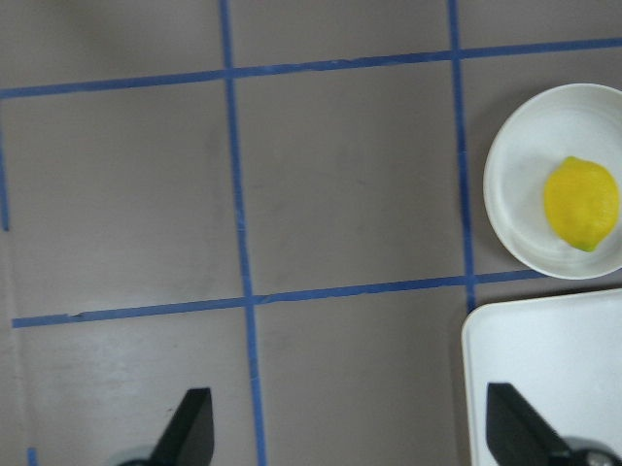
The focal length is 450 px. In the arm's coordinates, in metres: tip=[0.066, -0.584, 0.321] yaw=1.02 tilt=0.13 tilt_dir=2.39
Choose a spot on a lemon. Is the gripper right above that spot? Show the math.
Lemon: at (581, 198)
Where the gripper would land: (318, 290)
Gap right in the image ≈ 0.251 m
Gap up in the image ≈ 0.088 m
Image right, in the arm's axes = (cos(yaw), sin(yaw)) = (cos(1.02), sin(1.02)) = (0.523, 0.852)
Image up, in the arm's axes = (-sin(yaw), cos(yaw)) = (-0.852, 0.523)
Move = gap right × image right + gap up × image up = 0.251 × (0.523, 0.852) + 0.088 × (-0.852, 0.523) = (0.056, 0.260) m
Target = tip + move = (0.066, -0.584) + (0.056, 0.260) = (0.122, -0.324) m
Length of the move = √(0.056² + 0.260²) = 0.266 m
Lined up (within 0.02 m)? 0.266 ≥ 0.02, so no
